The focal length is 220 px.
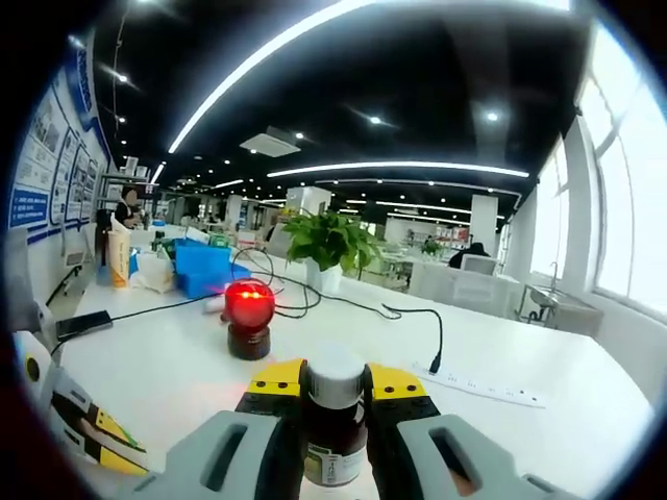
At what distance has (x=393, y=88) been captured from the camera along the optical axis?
2021 millimetres

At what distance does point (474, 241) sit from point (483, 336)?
477.9 centimetres

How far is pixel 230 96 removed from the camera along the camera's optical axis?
92.27 inches

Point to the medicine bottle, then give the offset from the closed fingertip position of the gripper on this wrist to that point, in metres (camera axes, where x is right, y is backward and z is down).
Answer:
[335, 418], offset (-0.015, 0.037, 0.027)

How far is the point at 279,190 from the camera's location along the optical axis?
16.807 feet

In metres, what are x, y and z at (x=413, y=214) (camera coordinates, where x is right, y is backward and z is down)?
(1.630, -4.881, -1.010)

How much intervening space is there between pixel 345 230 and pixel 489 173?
4.299 m

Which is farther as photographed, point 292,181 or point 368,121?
point 292,181

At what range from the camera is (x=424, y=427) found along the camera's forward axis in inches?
1.96

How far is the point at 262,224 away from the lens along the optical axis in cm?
488.3

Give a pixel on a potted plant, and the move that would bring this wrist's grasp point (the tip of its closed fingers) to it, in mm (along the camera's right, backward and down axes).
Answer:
(328, 245), offset (-60, -632, -97)

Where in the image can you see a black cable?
[441,339]

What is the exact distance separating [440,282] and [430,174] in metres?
4.069

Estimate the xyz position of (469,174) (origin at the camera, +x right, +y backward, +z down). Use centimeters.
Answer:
(262.3, -380.4, -172.5)

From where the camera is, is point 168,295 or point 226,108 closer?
point 168,295

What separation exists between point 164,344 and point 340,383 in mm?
400

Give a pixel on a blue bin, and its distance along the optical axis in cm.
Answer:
(208, 278), 53.0 cm

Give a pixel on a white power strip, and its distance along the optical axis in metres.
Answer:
(485, 390), 0.290 metres

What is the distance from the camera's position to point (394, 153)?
3.709 metres

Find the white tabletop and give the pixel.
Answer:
(543, 418)

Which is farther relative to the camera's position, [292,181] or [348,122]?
[292,181]

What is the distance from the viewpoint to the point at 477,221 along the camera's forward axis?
14.514 ft

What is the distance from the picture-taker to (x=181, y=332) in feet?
1.132
